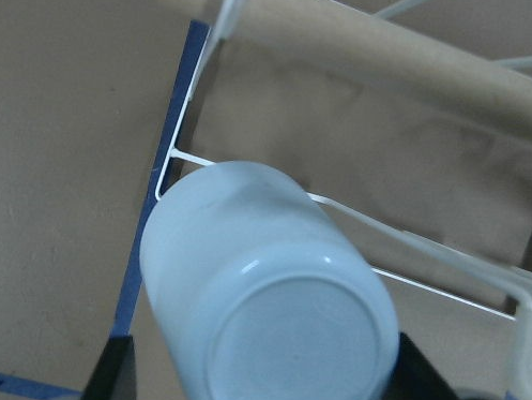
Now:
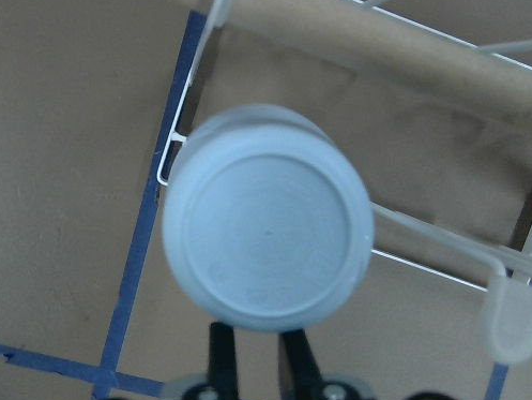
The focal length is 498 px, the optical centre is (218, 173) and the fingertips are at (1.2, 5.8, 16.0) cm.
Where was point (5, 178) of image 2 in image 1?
out of view
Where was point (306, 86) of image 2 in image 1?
[310, 101]
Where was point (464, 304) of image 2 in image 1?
[474, 327]
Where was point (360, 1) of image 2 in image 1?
[367, 14]
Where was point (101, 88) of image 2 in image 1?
[97, 102]
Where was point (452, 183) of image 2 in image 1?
[461, 201]
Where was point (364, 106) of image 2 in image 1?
[370, 122]
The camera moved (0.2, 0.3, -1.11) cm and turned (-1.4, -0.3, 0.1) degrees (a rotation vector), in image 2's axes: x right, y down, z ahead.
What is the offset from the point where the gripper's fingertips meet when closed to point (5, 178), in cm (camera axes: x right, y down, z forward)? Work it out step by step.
In image 1: out of view, so can't triangulate
Depth: about 27.8 cm
Right of the camera = (x - centre x) * depth / focal length = (5 - 218) * 27.8 / 498 = -11.9 cm
Down from the camera = (y - centre y) * depth / focal length = (178 - 173) * 27.8 / 498 = 0.3 cm
Offset = (right, down, depth) - fingertips = (-11.9, 0.3, 27.8) - (1.2, 5.8, 16.0) = (-13.1, -5.5, 11.8) cm
Between the fingers? no
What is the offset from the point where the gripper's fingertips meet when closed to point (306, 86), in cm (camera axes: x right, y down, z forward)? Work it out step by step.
In image 1: (310, 101)
Lens distortion: small
Without the rotation = (310, 101) rotated by (1.4, 0.3, -0.1) degrees = (313, 88)
Shift in x = 313 - 306 = 7 px, too small to triangulate
Depth: about 28.5 cm
Right of the camera = (x - centre x) * depth / focal length = (306 - 218) * 28.5 / 498 = 5.0 cm
Down from the camera = (y - centre y) * depth / focal length = (86 - 173) * 28.5 / 498 = -5.0 cm
Offset = (right, down, depth) - fingertips = (5.0, -5.0, 28.5) - (1.2, 5.8, 16.0) = (3.8, -10.8, 12.5) cm
Between the fingers? no
